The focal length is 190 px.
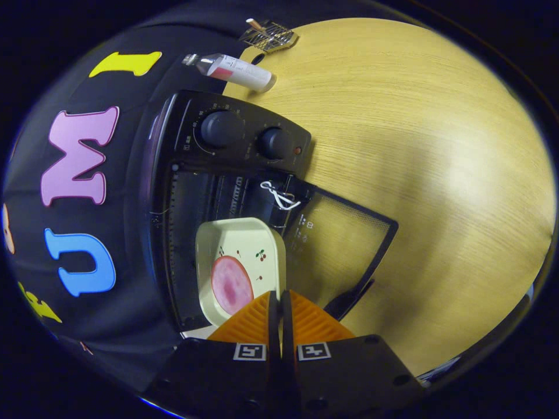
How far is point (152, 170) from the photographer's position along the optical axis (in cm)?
12.2

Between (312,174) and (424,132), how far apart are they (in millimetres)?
169

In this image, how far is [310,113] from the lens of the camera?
9.92 inches

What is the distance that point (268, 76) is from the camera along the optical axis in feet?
0.903

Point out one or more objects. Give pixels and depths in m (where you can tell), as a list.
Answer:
- white cord (279, 197)
- wire rack (268, 35)
- square cream plate (239, 238): 0.195 m
- black toaster oven (226, 140): 0.143 m
- wooden table (424, 145): 0.157 m
- small bottle (235, 70)

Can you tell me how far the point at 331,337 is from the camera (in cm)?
7.4

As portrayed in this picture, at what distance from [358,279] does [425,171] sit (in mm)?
175

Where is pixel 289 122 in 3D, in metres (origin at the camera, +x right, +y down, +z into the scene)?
(0.011, -0.112, 0.194)

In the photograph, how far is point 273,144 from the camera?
0.582 feet

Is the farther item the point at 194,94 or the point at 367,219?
the point at 367,219

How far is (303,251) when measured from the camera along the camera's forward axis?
0.283 meters

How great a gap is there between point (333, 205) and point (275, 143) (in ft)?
0.399

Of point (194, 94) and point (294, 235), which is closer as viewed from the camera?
point (194, 94)

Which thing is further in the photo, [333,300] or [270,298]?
[333,300]

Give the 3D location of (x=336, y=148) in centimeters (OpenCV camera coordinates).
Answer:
(7.5, -9.3, 23.4)

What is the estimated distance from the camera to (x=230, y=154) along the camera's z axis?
0.163 meters

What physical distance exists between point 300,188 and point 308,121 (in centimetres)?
13.0

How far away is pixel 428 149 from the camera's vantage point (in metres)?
0.154
